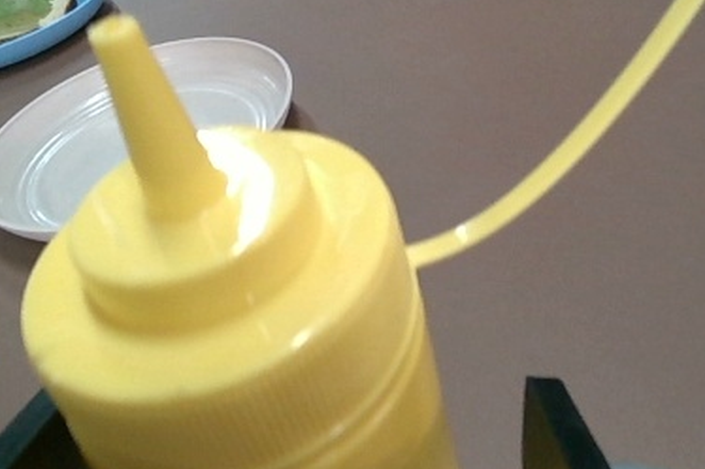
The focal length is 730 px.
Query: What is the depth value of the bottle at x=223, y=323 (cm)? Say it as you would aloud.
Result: Nine centimetres.
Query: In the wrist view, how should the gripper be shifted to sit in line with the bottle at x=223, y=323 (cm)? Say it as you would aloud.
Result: Left by one centimetre, up by four centimetres.
